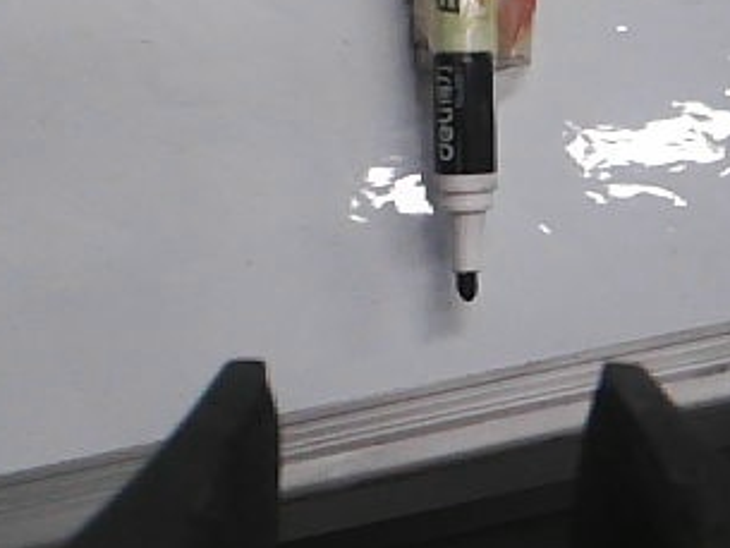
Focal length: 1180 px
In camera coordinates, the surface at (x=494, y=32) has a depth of 10.3 inches.
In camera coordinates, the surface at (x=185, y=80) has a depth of 11.0 inches.
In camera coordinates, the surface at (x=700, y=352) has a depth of 11.5 inches.
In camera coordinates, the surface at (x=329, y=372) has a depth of 11.4 inches.
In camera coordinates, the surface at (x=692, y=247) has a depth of 11.5 inches.
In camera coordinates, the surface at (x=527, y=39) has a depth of 10.8 inches.
